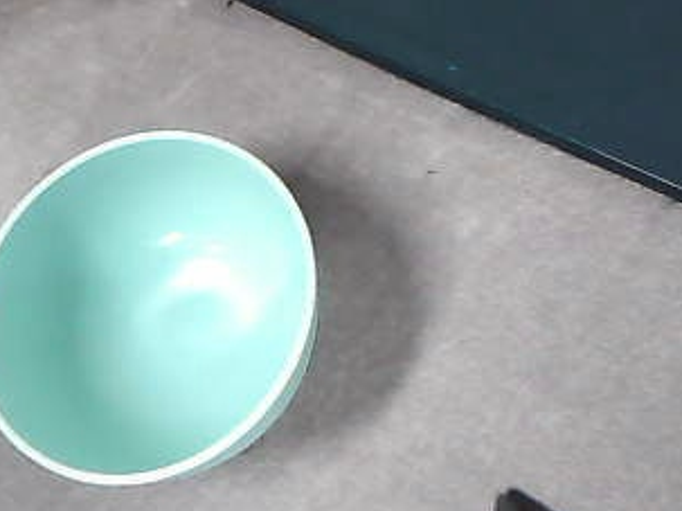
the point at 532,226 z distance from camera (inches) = 14.2
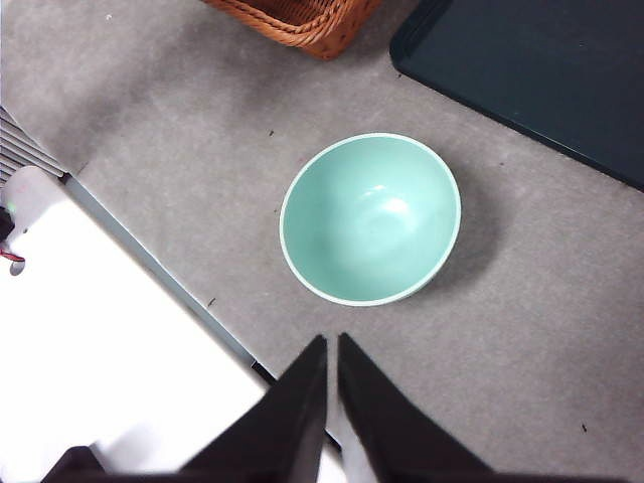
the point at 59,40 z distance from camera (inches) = 21.9
